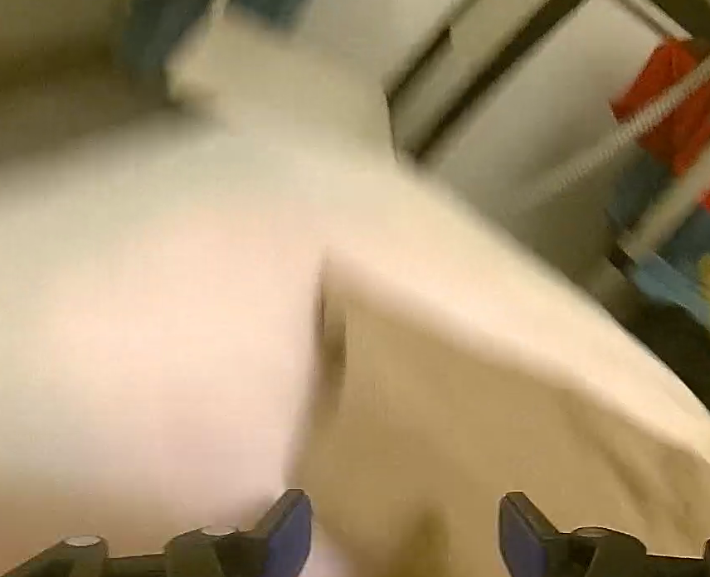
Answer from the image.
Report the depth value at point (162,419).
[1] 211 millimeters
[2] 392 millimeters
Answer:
[1]
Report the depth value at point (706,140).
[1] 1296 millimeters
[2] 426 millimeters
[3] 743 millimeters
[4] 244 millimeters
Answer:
[3]
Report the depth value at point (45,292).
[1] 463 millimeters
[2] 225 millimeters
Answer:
[2]
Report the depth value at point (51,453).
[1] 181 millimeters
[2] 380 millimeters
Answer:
[1]
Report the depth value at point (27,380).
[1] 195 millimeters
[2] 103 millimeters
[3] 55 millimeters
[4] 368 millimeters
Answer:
[1]
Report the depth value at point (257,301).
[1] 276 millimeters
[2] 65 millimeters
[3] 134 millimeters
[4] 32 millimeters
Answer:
[1]
